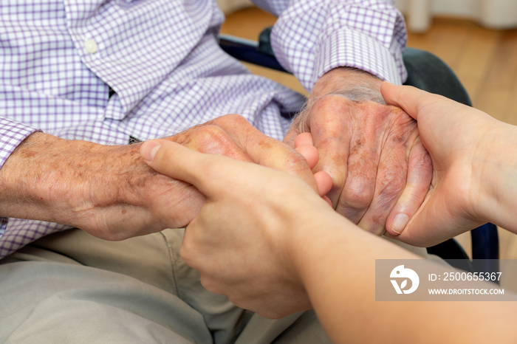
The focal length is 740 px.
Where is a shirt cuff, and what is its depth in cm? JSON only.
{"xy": [357, 56], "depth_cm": 64.4}
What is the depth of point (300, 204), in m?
0.42
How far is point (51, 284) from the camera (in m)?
0.52
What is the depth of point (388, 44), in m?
0.69
